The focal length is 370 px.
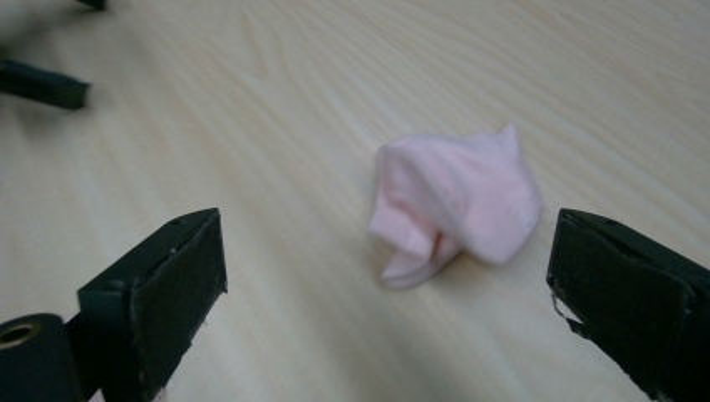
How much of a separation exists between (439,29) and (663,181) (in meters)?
0.160

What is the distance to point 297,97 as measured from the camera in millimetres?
228

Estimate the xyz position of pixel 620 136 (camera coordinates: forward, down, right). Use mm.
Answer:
(205, -36, 151)

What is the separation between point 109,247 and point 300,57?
0.161 meters

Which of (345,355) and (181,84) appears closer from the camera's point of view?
(345,355)

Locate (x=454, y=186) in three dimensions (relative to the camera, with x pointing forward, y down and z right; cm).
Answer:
(16.6, -0.6, 4.6)

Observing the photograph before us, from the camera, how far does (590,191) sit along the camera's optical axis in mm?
193

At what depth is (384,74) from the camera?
0.762 ft

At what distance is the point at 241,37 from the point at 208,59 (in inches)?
1.10

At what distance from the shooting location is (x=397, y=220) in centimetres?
18.0

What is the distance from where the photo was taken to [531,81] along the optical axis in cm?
22.4

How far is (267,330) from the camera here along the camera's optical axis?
174 mm

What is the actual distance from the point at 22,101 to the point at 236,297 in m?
0.208

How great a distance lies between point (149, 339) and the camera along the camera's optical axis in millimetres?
62

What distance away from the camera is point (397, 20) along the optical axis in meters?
0.251

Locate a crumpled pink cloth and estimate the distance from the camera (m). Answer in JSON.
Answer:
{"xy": [456, 201], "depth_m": 0.164}

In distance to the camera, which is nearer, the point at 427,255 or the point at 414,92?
the point at 427,255

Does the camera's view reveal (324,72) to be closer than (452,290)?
No
